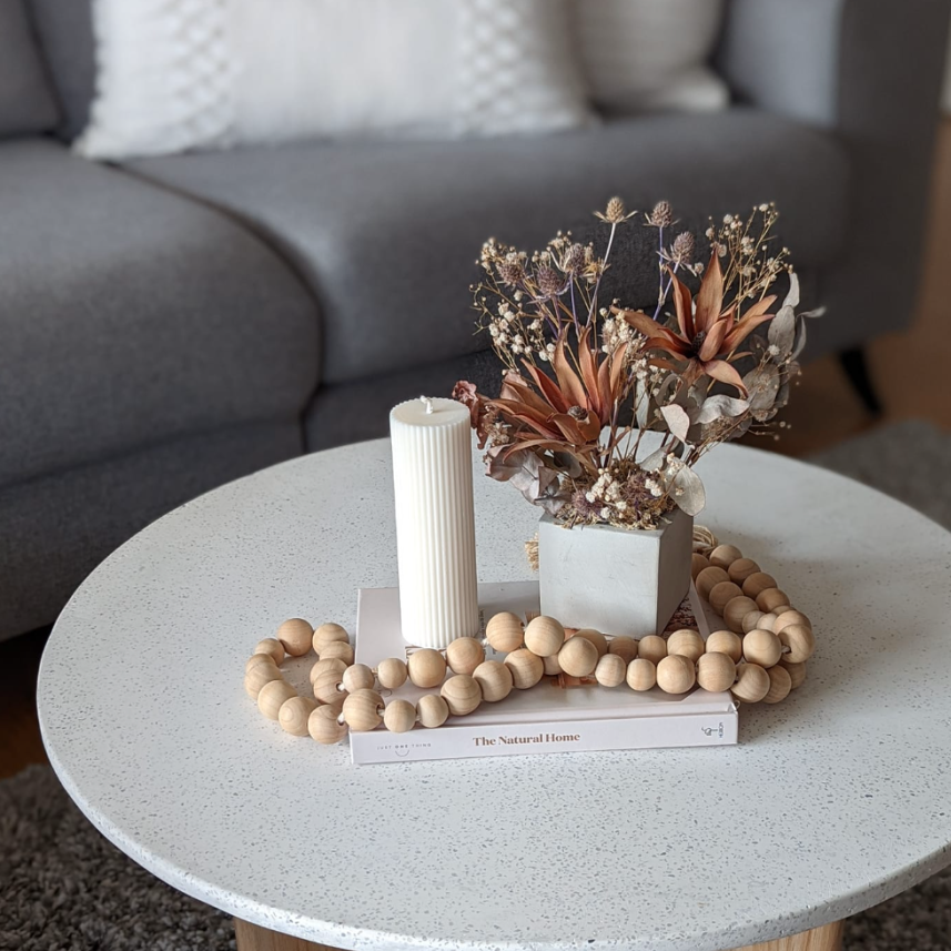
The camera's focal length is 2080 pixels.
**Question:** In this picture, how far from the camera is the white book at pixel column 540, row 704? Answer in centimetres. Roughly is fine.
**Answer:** 133 centimetres

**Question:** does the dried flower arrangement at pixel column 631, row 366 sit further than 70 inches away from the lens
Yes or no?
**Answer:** no

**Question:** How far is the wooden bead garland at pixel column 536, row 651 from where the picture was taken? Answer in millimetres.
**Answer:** 1349 millimetres

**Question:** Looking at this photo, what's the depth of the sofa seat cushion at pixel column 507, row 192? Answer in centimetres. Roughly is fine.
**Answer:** 218 centimetres

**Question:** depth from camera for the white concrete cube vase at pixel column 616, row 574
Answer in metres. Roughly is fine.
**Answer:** 1.37 metres

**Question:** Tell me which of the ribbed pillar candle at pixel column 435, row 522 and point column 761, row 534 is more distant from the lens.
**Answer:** point column 761, row 534

